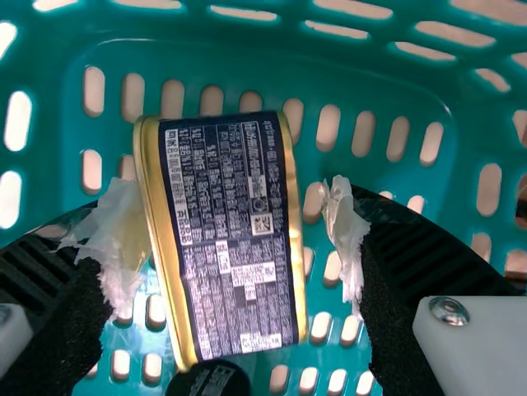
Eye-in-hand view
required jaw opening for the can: 49 millimetres
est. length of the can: 85 millimetres
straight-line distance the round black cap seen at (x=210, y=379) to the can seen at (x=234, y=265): 77 millimetres
